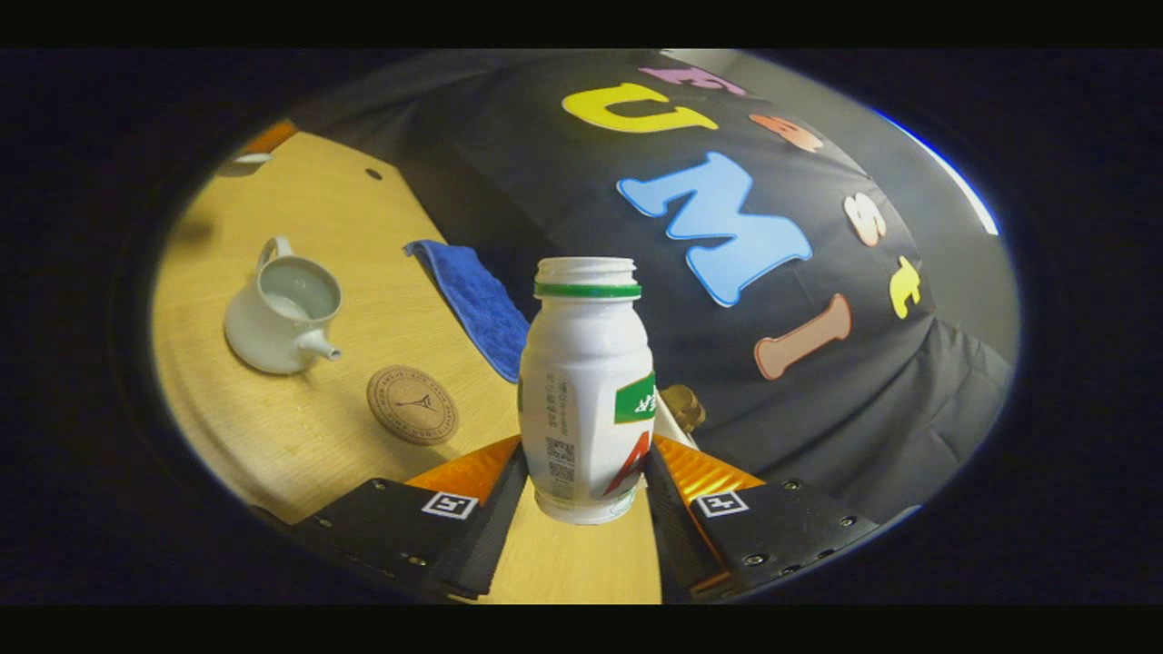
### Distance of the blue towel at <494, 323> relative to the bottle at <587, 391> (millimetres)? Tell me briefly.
About 284 millimetres, straight-line.

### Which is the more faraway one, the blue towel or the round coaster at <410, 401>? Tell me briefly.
Farther: the blue towel

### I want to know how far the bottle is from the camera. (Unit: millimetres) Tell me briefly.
Maybe 94 millimetres.

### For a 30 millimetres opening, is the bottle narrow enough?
no

